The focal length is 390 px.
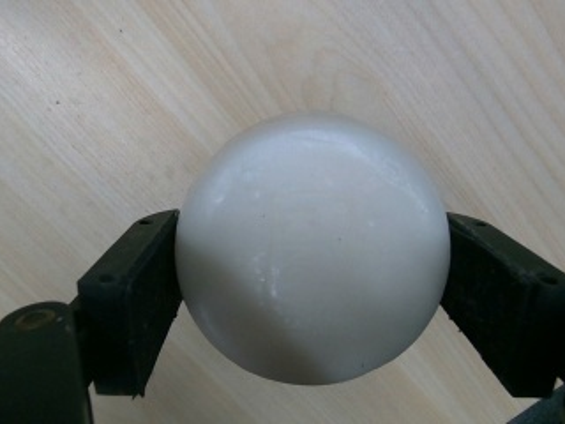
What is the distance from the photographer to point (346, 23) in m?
0.169

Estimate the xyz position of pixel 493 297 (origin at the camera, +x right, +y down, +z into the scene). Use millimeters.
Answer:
(41, 17, 76)

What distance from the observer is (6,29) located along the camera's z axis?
16.2cm

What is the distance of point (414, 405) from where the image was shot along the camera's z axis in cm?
21.8

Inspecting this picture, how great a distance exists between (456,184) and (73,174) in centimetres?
18.4

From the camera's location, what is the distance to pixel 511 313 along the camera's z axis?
2.78 inches

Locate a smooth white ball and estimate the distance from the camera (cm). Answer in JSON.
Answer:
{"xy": [311, 246], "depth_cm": 7.4}

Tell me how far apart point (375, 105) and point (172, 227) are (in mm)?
125

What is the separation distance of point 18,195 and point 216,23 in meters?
0.122

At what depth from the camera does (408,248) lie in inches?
3.00

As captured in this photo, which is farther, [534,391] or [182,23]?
[182,23]

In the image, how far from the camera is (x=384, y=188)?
0.245 ft

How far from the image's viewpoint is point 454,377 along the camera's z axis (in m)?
0.215

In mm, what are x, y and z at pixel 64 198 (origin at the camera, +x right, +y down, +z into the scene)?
(-104, -6, 180)

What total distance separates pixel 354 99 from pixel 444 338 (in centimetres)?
13.6

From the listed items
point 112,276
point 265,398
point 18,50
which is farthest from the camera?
point 265,398

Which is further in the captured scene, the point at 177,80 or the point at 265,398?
the point at 265,398

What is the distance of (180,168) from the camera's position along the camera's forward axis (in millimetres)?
180
